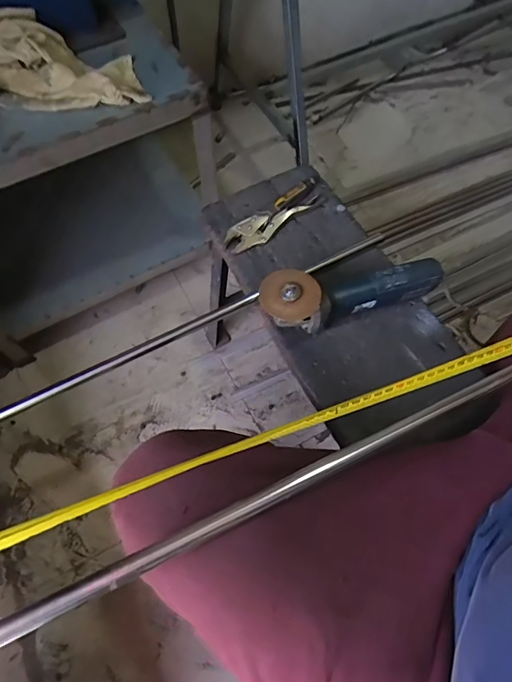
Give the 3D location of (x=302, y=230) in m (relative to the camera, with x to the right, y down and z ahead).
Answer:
(0.084, -0.199, 0.796)

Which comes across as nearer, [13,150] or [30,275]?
[13,150]

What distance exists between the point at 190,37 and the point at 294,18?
1.637ft

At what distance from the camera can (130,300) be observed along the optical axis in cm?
120.5

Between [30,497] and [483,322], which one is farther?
[483,322]

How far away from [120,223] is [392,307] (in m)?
0.82

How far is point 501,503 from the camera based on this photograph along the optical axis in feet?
1.31

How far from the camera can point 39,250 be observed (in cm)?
115.3

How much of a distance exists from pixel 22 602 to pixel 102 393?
45.6cm

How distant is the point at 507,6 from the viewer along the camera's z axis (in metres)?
1.19

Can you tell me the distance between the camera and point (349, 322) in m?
0.71

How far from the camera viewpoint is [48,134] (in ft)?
2.38

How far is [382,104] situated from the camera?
1.45 metres

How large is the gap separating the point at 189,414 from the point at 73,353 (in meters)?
0.36

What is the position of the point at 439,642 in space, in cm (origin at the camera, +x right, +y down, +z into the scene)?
(14.5, 23.9, 34.9)

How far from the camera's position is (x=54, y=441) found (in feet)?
3.42

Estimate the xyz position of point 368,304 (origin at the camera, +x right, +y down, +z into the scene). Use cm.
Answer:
(17.3, -5.6, 68.0)

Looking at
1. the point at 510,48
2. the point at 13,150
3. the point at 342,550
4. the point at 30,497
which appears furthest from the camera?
the point at 510,48

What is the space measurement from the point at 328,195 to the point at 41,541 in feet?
3.01

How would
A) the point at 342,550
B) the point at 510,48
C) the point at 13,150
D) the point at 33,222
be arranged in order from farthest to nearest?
1. the point at 510,48
2. the point at 33,222
3. the point at 13,150
4. the point at 342,550

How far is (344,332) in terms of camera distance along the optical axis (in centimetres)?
70.3

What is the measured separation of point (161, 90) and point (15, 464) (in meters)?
0.86

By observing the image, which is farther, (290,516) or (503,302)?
(503,302)
